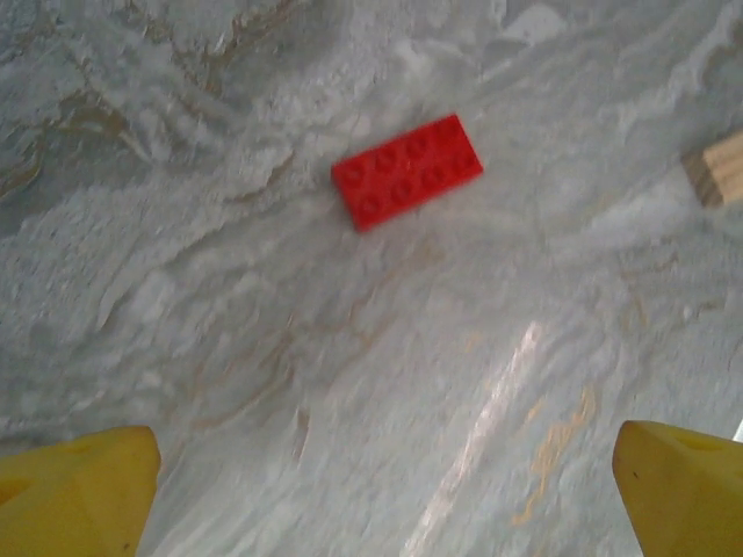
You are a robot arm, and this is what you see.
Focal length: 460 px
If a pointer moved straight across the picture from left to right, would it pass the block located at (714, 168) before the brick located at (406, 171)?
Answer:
no
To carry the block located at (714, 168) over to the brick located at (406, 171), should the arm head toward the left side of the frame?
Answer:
yes
